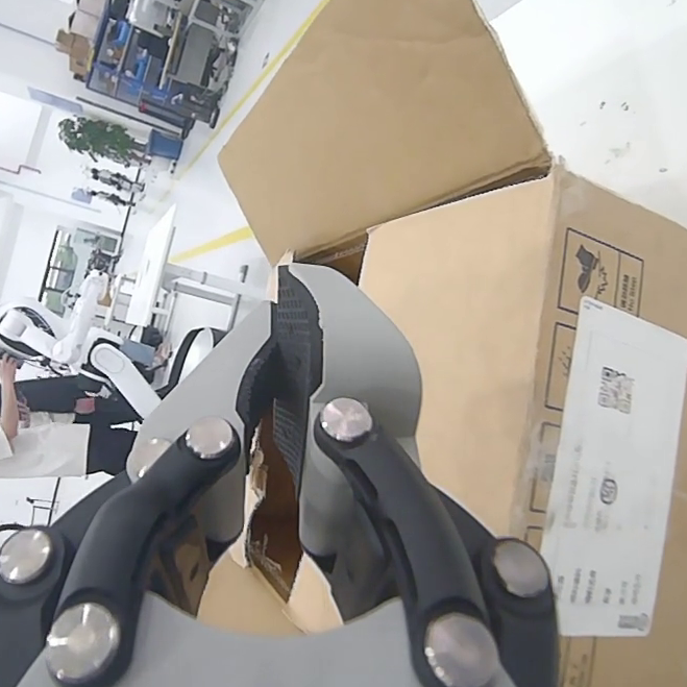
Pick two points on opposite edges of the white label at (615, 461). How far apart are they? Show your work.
Actual size: about 12.7 cm
Endpoints: (588, 636), (638, 318)
Size in pixels = sqrt((638 - 588)^2 + (636 - 318)^2) = 322 px
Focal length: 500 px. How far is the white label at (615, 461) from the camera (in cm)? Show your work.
Distance from the camera = focal length * actual size / size in pixels = 500 * 12.7 / 322 = 19.7 cm
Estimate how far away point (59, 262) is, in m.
6.943
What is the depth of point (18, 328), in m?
2.159
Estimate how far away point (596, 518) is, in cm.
18.7
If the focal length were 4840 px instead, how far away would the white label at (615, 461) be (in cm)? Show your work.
Distance from the camera = focal length * actual size / size in pixels = 4840 * 12.7 / 322 = 190.9 cm
